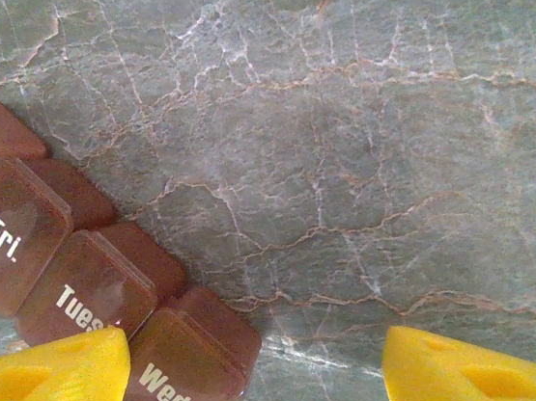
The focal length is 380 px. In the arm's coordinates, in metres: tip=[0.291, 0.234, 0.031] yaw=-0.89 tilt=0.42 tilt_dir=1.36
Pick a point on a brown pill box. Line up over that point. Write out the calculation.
Brown pill box: pixel (195, 351)
Spot straight below the gripper: (269, 319)
Error right in the image ≈ -0.013 m
Error up in the image ≈ -0.001 m
Image right, in the arm's axes = (cos(yaw), sin(yaw)) = (cos(-0.89), sin(-0.89)) = (0.629, -0.777)
Image up, in the arm's axes = (-sin(yaw), cos(yaw)) = (0.777, 0.629)
Move = error right * image right + error up * image up = -0.013 * (0.629, -0.777) + (-0.001) * (0.777, 0.629) = (-0.009, 0.009) m
New position = tip + move = (0.291, 0.234) + (-0.009, 0.009) = (0.282, 0.243) m
Distance to move = sqrt((-0.009)^2 + 0.009^2) = 0.013 m
Lined up before the move (within 0.02 m)? 0.013 < 0.02, so yes
